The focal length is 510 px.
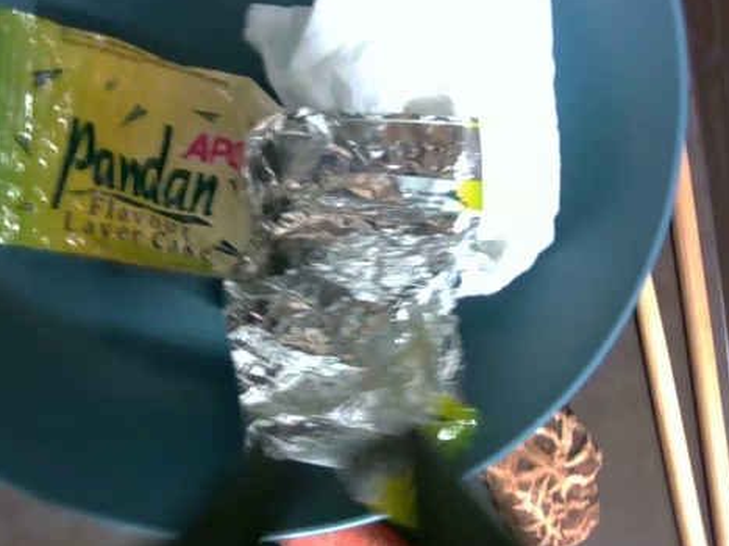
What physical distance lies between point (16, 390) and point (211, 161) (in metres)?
0.069

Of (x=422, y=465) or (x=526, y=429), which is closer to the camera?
(x=422, y=465)

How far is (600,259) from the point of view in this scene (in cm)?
13.5

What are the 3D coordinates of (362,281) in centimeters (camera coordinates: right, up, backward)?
(0.0, -0.2, -9.2)

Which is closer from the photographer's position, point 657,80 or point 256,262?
point 256,262

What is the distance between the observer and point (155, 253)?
126 millimetres

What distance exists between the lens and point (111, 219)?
123 millimetres

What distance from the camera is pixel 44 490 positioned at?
0.303 feet

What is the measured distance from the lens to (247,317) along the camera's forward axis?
9.3 cm

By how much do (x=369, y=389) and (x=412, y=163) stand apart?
0.043 metres

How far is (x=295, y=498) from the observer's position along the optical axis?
10.6cm

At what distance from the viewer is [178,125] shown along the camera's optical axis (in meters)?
0.126

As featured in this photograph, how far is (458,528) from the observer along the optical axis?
66 mm

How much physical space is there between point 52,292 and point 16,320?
0.036 ft

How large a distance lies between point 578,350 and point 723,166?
0.377 feet

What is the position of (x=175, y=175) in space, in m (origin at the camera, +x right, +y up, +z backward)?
(-0.048, 0.025, -0.126)

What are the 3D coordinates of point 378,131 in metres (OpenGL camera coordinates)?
(0.003, 0.027, -0.097)

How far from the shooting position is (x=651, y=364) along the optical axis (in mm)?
184

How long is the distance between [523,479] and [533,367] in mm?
40

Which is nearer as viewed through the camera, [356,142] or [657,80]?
[356,142]

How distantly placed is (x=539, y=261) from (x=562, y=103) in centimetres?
4.5
